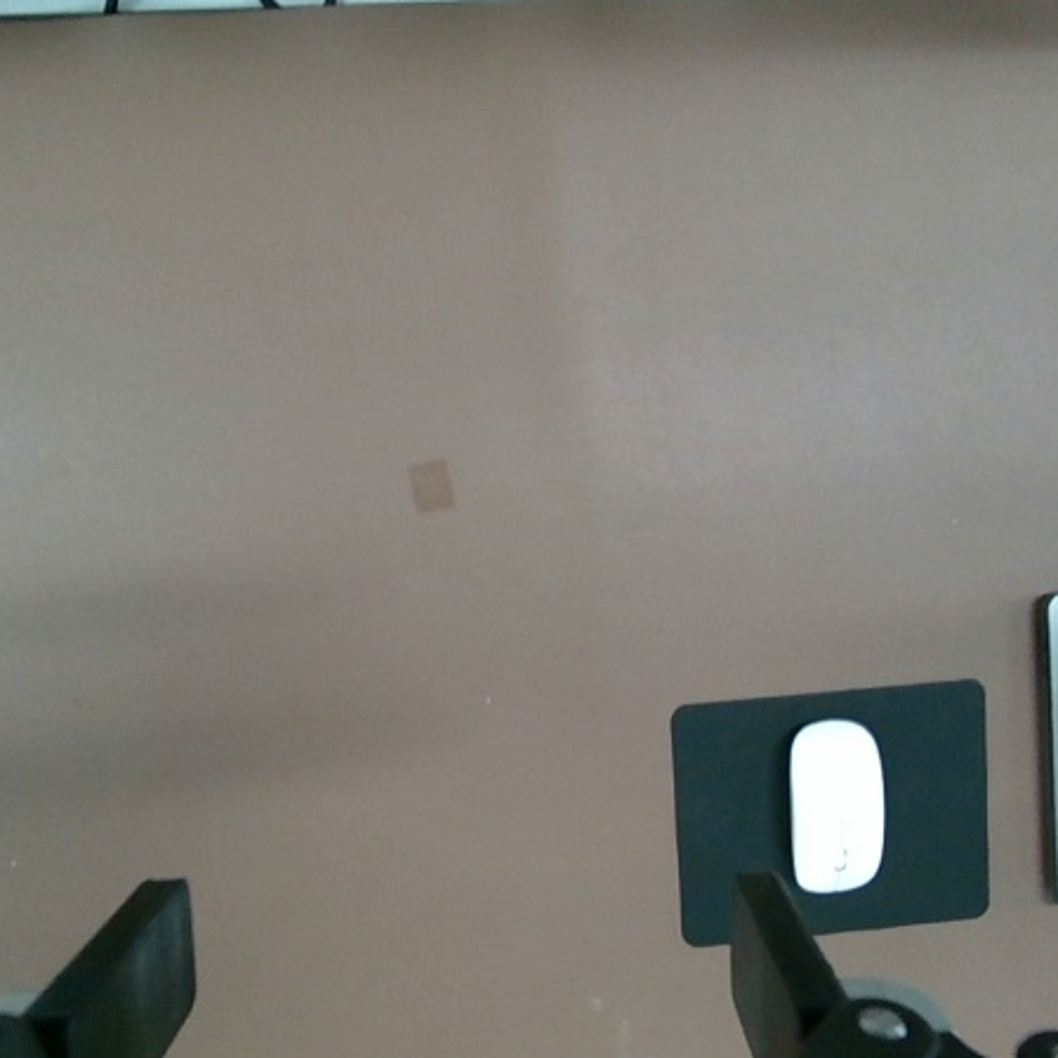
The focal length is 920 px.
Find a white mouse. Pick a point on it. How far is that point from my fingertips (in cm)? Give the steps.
Where the fingertips would meet: pixel (466, 892), depth ≈ 16.4 cm
White mouse: pixel (832, 759), depth ≈ 58.1 cm
Forward = object depth - fingertip depth = 58.1 - 16.4 = 41.7 cm
Right of the fingertips ≈ 20.8 cm
Down from the fingertips ≈ 7.3 cm
Total distance = sqrt(forward^2 + right^2 + down^2) = sqrt(41.7^2 + 20.8^2 + 7.3^2) = 47.2 cm
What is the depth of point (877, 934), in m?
0.600
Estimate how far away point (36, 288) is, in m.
0.529
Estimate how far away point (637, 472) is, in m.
0.561
